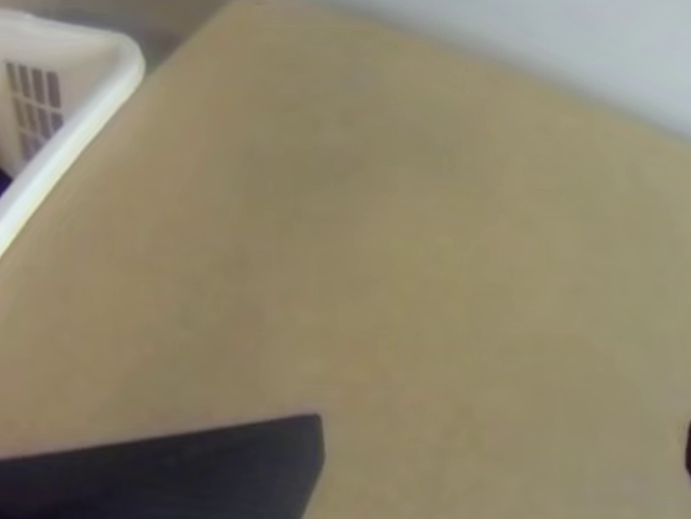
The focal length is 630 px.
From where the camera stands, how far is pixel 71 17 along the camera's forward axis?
2.814 feet

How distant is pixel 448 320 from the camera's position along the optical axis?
1.183 feet

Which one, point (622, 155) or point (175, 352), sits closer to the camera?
point (175, 352)

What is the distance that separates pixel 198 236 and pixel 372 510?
190mm

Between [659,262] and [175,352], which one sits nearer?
[175,352]

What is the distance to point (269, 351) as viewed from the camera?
33.3cm

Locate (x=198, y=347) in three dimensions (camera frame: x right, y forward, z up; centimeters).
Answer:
(-8.0, 32.9, -4.6)

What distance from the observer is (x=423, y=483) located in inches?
11.66

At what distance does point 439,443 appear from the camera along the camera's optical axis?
310 millimetres

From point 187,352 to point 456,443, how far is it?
14.9 cm

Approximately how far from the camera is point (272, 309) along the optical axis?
0.350 metres

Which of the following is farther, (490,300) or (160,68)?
(160,68)

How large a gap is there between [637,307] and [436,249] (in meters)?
0.143

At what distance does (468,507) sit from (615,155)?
341 millimetres

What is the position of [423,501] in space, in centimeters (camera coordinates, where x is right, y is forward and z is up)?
(3.4, 29.0, -11.9)

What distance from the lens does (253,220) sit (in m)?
0.389

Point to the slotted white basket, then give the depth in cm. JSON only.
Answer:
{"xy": [29, 202], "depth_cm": 36.3}

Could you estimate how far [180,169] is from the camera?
409 millimetres
